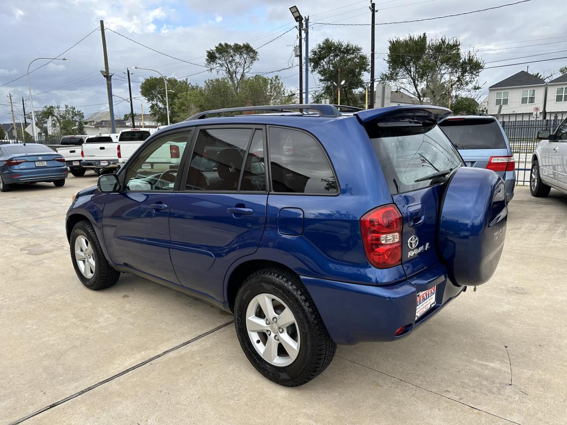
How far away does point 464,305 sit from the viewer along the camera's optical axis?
3.93 meters

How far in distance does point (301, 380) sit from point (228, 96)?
54.5 metres

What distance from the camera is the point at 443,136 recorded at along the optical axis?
3385 mm

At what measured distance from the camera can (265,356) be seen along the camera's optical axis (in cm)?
277

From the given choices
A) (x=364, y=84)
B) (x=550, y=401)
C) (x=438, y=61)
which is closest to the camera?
(x=550, y=401)

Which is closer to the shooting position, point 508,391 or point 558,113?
point 508,391

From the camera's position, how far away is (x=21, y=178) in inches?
493

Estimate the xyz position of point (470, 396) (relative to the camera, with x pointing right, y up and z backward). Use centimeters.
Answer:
(116, -115, -261)

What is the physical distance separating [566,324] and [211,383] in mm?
2939

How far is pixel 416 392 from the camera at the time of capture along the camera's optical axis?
2664 millimetres

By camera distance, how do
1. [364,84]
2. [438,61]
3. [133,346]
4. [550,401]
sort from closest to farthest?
[550,401]
[133,346]
[438,61]
[364,84]

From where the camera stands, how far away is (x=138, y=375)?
9.59 feet

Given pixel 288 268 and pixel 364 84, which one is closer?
pixel 288 268

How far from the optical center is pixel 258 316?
284cm

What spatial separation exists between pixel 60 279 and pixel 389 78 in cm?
5145

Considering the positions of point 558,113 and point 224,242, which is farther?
point 558,113

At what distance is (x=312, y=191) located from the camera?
8.16 feet

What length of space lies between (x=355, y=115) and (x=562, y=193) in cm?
949

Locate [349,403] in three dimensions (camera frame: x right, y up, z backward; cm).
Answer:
(41, -118, -258)

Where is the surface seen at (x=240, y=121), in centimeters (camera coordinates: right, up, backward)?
(-31, 65, -299)

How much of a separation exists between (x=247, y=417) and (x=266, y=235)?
108 centimetres

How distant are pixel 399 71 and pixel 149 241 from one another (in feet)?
171

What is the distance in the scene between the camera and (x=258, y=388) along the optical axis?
2758 mm
